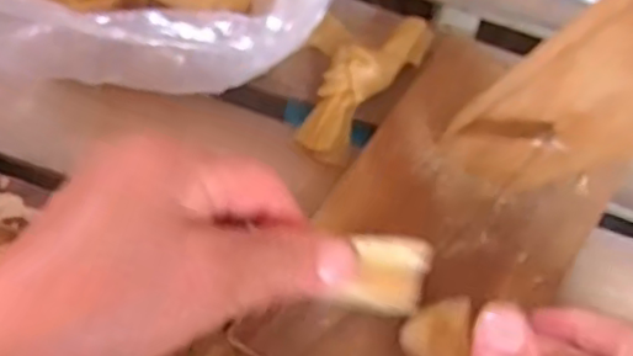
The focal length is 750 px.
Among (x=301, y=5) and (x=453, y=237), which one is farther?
(x=453, y=237)

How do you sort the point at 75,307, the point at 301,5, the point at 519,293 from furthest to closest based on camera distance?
the point at 519,293 > the point at 301,5 > the point at 75,307

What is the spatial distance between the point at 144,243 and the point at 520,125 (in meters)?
0.143

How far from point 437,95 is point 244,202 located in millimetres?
135

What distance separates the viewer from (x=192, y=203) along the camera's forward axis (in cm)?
22.6

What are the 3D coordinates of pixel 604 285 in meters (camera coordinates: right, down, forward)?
(0.127, 0.048, 0.345)

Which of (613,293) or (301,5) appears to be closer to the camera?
(301,5)

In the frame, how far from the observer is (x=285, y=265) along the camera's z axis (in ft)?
0.794

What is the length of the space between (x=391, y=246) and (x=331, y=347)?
63 millimetres

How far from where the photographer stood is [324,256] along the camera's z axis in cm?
25.3

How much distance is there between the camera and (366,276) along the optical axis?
10.27 inches

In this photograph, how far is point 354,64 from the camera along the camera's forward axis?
331 mm

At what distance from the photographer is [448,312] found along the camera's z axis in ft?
0.926

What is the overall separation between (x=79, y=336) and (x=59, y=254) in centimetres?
2.3

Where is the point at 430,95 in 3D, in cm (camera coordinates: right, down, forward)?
(5.1, -3.7, 34.6)

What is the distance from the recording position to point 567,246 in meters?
0.336

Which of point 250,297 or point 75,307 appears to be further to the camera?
point 250,297

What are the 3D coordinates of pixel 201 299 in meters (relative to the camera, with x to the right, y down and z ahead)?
(-0.034, 0.036, 0.218)

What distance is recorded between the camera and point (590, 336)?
28.9 cm

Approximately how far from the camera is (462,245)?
0.327 metres

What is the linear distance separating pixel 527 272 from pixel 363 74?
11.0 centimetres

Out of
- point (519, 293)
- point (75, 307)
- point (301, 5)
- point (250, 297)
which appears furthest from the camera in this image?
point (519, 293)

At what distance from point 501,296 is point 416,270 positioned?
0.069 m
